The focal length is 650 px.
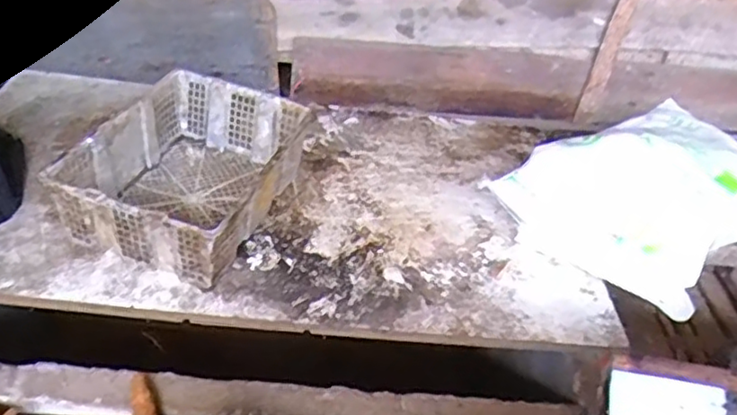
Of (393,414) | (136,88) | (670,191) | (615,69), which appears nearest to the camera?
(393,414)

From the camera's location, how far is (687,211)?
1.392 meters

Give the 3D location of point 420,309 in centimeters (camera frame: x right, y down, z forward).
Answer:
(9.8, 19.4, 123.5)

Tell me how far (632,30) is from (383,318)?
3.629ft

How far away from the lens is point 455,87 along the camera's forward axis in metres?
1.838

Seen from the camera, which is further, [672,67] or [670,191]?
[672,67]

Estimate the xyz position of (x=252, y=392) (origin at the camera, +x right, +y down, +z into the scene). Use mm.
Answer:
(-191, 304, 1069)

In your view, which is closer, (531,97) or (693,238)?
(693,238)

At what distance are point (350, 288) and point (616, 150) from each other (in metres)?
0.662

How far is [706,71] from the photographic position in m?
1.859

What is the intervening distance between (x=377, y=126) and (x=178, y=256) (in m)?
0.736

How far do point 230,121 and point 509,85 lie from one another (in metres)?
0.807

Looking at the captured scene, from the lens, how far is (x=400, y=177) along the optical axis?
1.576 m

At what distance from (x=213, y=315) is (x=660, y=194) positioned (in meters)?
0.948

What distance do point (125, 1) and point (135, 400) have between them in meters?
1.045

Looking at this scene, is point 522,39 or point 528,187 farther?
point 522,39

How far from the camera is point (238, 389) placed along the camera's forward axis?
1075 millimetres

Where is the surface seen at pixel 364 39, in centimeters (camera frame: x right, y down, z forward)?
(-1.1, -44.7, 173.5)

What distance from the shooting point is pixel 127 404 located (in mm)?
1031

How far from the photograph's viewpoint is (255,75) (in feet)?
5.775

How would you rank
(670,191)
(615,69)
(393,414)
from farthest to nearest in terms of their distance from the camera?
(615,69), (670,191), (393,414)

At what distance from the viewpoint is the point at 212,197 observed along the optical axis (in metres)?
1.399

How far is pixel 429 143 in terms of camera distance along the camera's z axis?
170.4 cm
